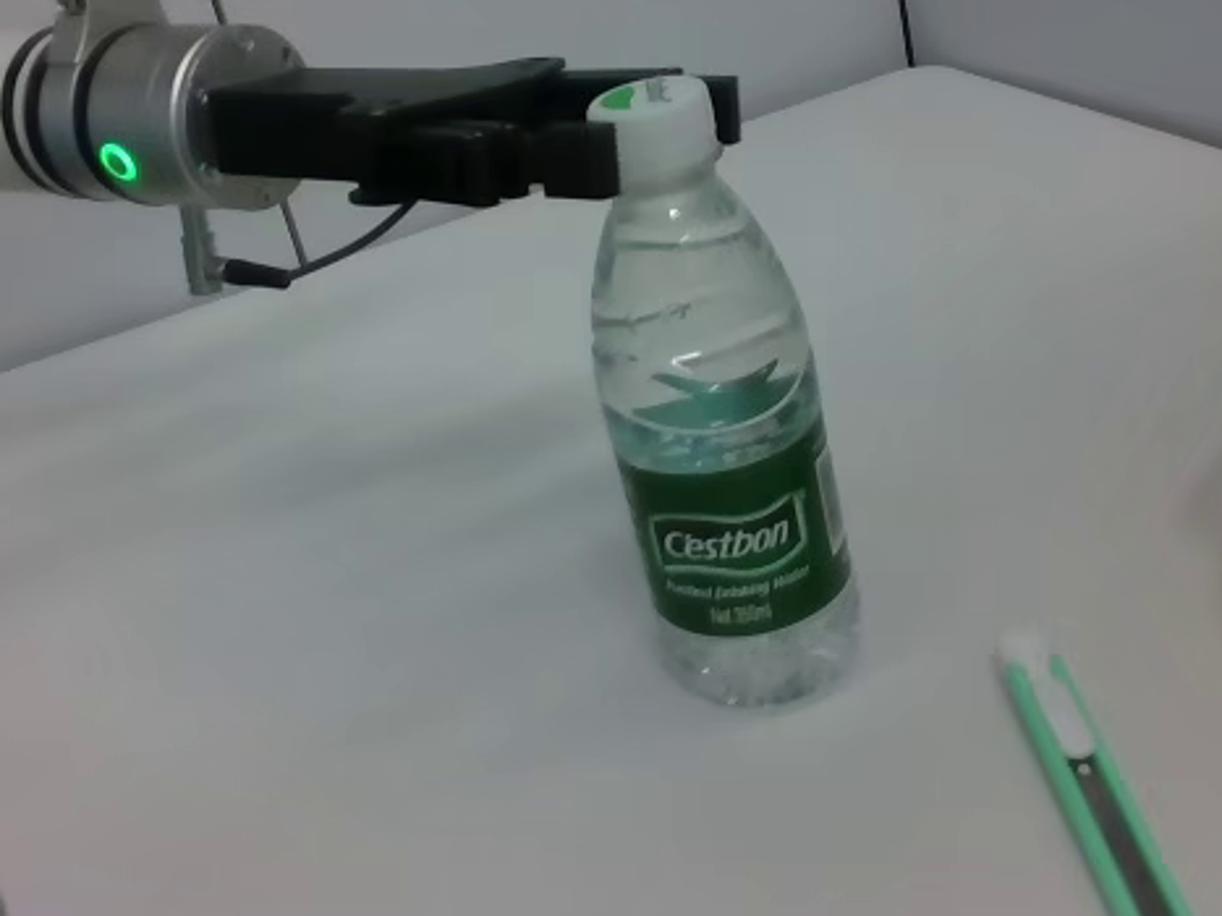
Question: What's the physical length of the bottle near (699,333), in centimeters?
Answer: 17.4 cm

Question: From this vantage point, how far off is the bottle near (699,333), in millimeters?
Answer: 402 mm

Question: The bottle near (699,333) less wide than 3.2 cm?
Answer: No

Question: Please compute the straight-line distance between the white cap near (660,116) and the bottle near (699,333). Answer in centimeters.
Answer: 5.6 cm

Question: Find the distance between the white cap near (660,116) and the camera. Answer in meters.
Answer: 0.386 m

